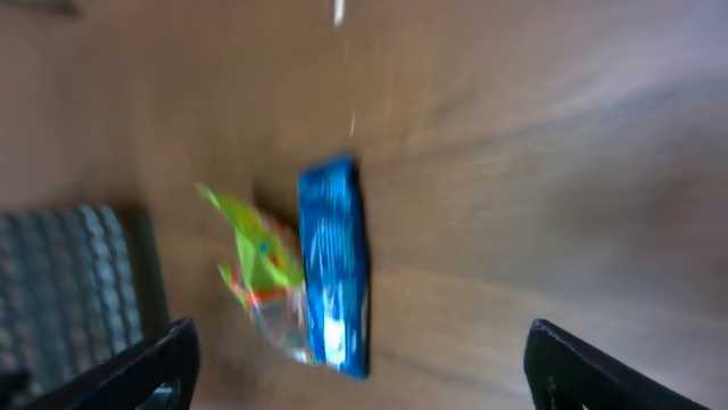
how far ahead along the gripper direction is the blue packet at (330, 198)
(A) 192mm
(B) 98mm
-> (A) 192mm
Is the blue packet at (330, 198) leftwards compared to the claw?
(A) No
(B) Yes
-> (B) Yes
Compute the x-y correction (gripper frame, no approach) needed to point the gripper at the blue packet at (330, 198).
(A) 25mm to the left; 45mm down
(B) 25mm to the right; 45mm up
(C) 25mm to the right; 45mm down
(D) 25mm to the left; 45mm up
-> (A) 25mm to the left; 45mm down
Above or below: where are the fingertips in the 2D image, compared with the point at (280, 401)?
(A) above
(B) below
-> (A) above
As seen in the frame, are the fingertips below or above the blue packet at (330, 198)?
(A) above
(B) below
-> (B) below
